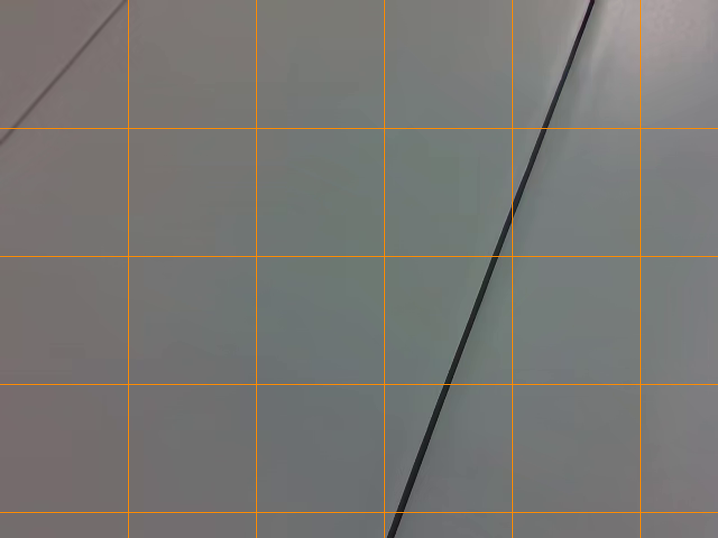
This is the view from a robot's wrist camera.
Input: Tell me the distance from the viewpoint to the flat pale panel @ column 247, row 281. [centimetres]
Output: 45.8 cm
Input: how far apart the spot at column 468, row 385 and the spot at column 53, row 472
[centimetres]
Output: 25.0 cm
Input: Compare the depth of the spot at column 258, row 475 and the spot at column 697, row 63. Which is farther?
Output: the spot at column 697, row 63
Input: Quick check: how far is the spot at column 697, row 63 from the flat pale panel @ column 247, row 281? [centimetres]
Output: 39.6 cm
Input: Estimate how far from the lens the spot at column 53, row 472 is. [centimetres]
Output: 39.7 cm
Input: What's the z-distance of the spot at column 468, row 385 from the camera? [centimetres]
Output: 42.7 cm
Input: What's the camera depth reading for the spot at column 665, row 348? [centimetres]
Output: 43.3 cm
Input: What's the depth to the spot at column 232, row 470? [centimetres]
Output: 39.8 cm
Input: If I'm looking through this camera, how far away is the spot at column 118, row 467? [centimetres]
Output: 39.8 cm
